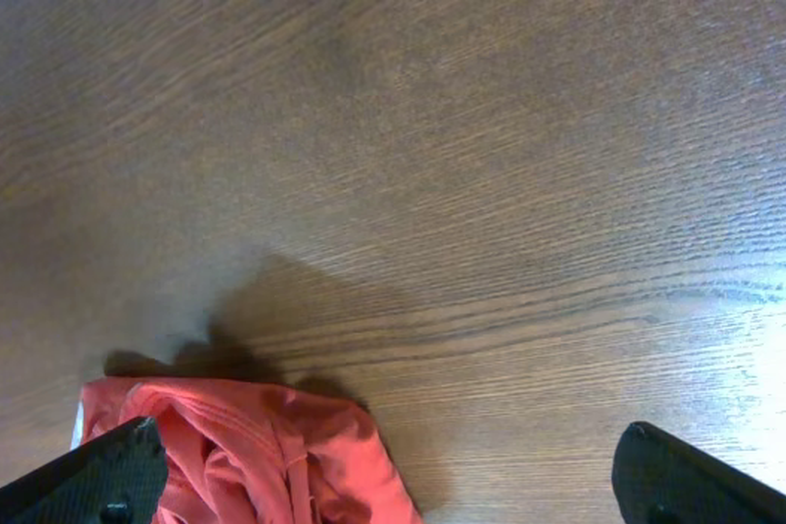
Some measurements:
The lateral and vertical move bringing the gripper in line with the cloth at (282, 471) is 5.5 cm left and 12.6 cm down.
In the gripper's forward direction, the gap from the tips to the cloth measures 10.9 cm.
